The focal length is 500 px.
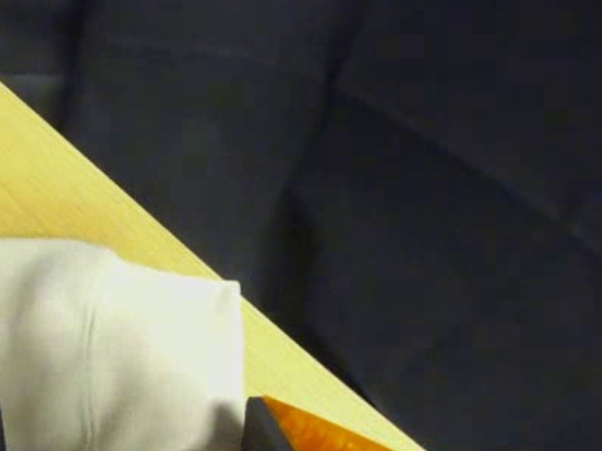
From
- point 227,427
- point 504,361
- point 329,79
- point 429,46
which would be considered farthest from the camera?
point 504,361

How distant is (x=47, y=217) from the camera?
0.191m

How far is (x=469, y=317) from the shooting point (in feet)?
1.767

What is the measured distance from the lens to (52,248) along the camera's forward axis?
17.5 cm

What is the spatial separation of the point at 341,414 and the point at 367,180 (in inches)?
14.71

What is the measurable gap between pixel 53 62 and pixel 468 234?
507 millimetres

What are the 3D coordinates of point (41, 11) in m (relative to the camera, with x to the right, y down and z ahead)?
(-0.257, -0.264, 0.413)

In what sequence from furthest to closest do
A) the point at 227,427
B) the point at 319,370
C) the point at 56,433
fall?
the point at 319,370, the point at 227,427, the point at 56,433

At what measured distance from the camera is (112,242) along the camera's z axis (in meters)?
0.195

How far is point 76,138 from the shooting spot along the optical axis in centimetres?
50.5

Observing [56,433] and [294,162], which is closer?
[56,433]

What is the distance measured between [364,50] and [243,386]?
0.391 metres

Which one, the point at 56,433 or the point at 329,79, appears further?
the point at 329,79

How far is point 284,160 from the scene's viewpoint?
543 mm

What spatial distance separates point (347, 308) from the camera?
23.50 inches

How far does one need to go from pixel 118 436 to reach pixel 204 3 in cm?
41.8

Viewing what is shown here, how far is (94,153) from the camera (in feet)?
1.705

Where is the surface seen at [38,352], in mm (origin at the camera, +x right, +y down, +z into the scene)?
(-89, 53, 147)

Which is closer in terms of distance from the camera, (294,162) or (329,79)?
(329,79)

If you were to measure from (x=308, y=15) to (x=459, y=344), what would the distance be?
0.441 meters

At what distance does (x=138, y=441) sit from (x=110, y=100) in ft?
1.456

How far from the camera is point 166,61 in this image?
451 millimetres

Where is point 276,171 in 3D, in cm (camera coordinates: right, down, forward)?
(-2.6, -7.0, 55.3)
